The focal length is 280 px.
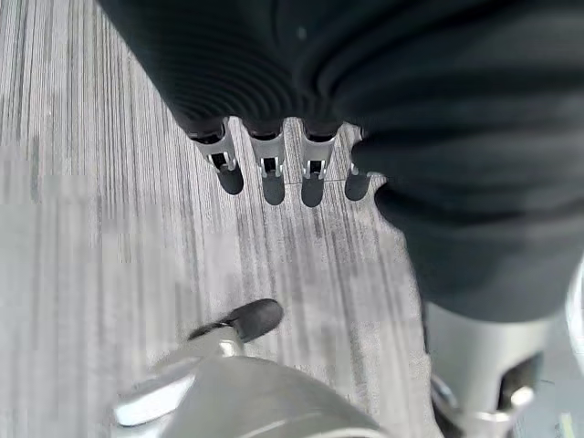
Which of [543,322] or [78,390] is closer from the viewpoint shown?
[543,322]

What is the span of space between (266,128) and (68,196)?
525 millimetres

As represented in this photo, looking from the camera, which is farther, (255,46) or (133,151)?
(133,151)

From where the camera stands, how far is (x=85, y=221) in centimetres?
48.4

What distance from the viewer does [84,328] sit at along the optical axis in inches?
18.14

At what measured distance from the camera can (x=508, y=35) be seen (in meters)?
0.041

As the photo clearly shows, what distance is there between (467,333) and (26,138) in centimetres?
68.8

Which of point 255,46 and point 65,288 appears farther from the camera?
point 65,288

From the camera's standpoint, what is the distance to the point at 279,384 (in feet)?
0.460

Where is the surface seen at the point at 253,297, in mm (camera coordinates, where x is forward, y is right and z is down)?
(513, -82, 112)

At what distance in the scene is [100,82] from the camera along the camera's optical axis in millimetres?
527

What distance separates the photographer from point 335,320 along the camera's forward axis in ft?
1.717

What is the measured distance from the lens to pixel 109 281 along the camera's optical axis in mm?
478

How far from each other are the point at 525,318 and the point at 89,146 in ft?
2.077

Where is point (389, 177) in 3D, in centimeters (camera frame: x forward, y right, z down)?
(6.7, 2.1, -1.4)

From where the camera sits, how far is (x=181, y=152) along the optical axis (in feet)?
1.741

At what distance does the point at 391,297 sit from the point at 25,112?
0.741 m
